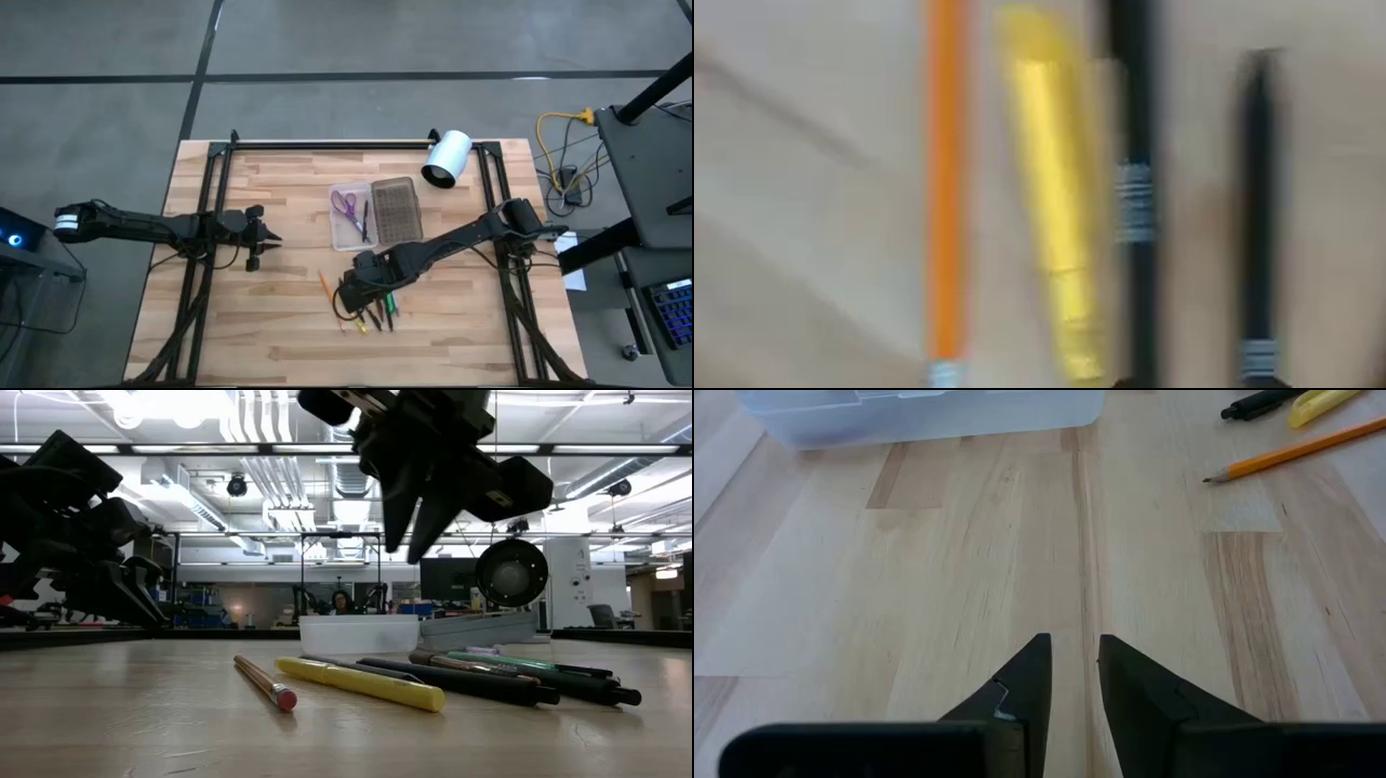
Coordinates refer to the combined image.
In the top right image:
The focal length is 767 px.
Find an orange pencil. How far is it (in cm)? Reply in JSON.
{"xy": [945, 129], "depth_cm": 19.1}
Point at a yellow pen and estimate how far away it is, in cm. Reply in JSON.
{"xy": [1055, 176], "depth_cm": 18.0}
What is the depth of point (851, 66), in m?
0.197
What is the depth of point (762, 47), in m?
0.204
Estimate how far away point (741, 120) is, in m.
0.213
